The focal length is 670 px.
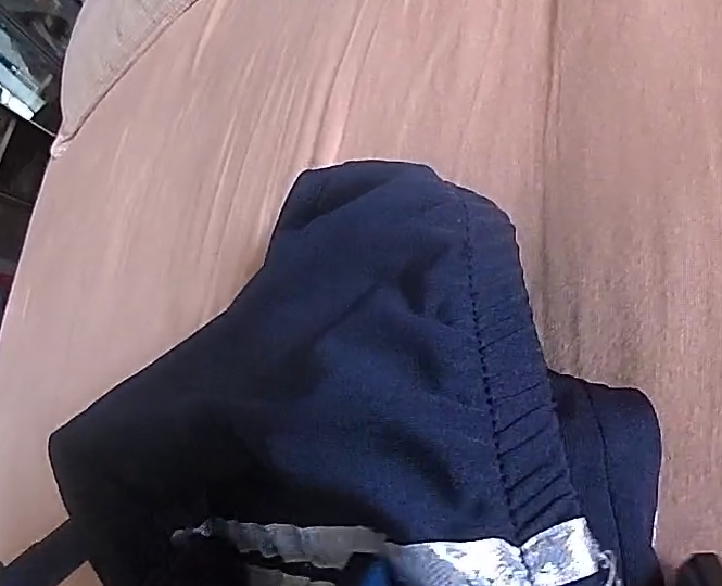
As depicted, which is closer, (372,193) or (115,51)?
(372,193)

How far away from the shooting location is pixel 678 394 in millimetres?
122

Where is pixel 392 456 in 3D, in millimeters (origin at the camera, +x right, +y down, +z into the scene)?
(5, 27, 109)

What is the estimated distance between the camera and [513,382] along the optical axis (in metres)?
0.113

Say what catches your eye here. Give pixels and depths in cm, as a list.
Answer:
- garment (432, 465): 10.7 cm

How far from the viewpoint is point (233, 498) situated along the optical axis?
0.135 metres

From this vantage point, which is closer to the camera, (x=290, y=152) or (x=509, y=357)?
(x=509, y=357)

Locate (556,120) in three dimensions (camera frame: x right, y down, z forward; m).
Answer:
(0.051, -0.048, 0.175)

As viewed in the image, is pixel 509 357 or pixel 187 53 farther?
pixel 187 53

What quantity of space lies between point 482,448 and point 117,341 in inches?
13.27

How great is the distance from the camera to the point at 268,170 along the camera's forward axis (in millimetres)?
290

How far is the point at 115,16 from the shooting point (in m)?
0.658

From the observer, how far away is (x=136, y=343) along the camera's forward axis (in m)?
0.367

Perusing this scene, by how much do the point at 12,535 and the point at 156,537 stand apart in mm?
470

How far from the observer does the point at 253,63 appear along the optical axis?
36.9cm

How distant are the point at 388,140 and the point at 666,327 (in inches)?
5.10

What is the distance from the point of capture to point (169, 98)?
500mm

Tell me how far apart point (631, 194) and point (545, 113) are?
0.145 feet
